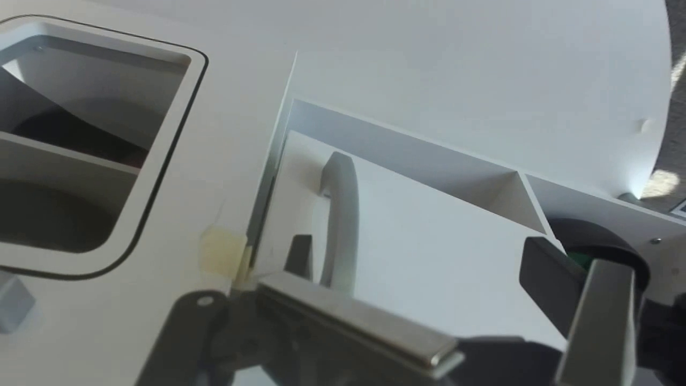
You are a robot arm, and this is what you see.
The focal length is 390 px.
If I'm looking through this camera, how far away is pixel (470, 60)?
397 millimetres.
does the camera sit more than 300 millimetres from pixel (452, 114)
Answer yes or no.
Yes.
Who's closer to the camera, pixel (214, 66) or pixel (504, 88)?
Pixel (214, 66).
